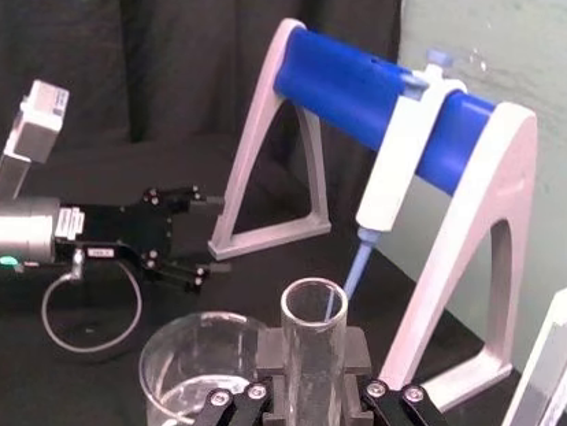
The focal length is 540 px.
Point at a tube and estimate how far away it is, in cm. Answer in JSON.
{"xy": [315, 336], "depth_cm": 13.0}
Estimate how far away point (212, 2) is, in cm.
87.0
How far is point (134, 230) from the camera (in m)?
0.471
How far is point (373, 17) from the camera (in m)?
0.970
